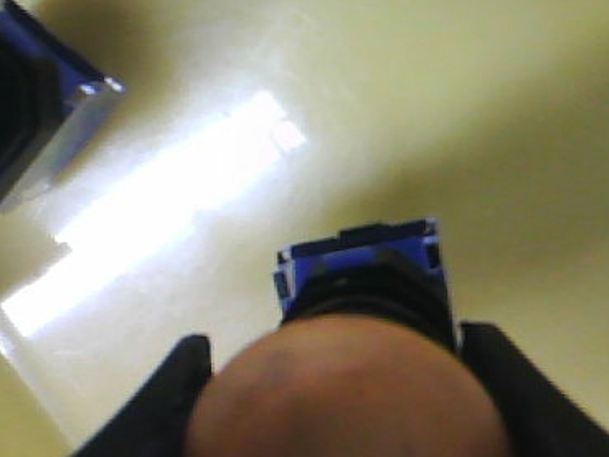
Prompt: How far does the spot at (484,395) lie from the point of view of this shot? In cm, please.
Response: 9.3

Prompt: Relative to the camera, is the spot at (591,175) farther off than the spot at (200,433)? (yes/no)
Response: Yes.

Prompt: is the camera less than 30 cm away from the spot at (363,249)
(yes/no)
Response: Yes.

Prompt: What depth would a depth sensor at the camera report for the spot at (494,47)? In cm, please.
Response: 17.5

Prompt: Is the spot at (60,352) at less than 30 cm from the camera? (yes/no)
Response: Yes.

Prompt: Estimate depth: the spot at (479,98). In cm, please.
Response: 17.7

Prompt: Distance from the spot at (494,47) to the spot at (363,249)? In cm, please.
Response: 6.8

